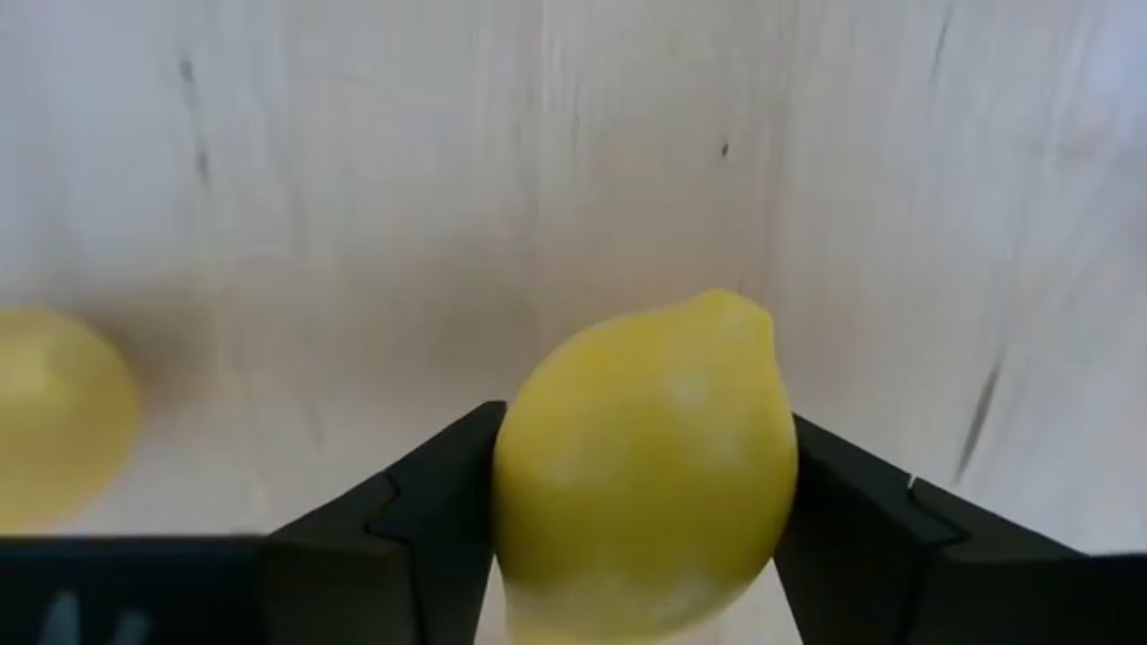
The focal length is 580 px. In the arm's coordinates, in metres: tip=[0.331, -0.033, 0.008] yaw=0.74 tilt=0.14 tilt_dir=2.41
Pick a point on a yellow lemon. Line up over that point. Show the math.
Yellow lemon: pixel (647, 448)
Going straight down, the gripper lands at: (632, 429)
Offset right in the picture ≈ -0.001 m
Offset up in the picture ≈ 0.011 m, after correcting for the viewing angle (in raw pixels, the point is below the landing spot)
Picture right, in the arm's axes = (cos(yaw), sin(yaw)) = (cos(0.74), sin(0.74)) = (0.738, 0.674)
Picture up, in the arm's axes = (-sin(yaw), cos(yaw)) = (-0.674, 0.738)
Move = offset right * picture right + offset up * picture up = -0.001 * (0.738, 0.674) + 0.011 * (-0.674, 0.738) = (-0.008, 0.007) m
Goal = tip + move = (0.331, -0.033) + (-0.008, 0.007) = (0.323, -0.026) m
Length of the move = sqrt((-0.008)^2 + 0.007^2) = 0.011 m
Lined up before the move (within 0.02 m)? 0.011 < 0.02, so yes
